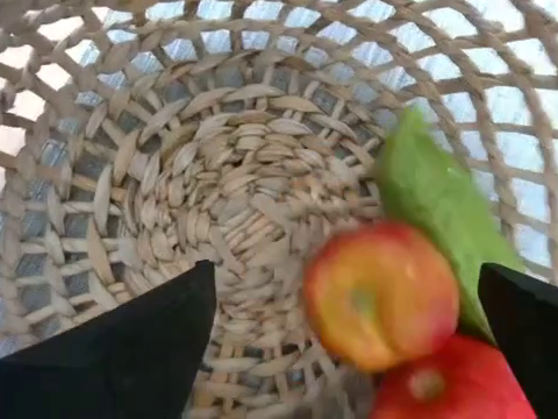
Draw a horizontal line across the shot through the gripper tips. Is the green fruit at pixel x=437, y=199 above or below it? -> above
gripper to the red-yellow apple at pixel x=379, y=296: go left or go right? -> right
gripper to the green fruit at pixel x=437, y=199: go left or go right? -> right
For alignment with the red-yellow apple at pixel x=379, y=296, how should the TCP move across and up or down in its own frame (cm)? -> right by 1.5 cm and down by 3.3 cm
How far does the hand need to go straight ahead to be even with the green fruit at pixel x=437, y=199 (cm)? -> 7.6 cm
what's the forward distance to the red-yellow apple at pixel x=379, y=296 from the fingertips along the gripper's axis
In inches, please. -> 1.6 in
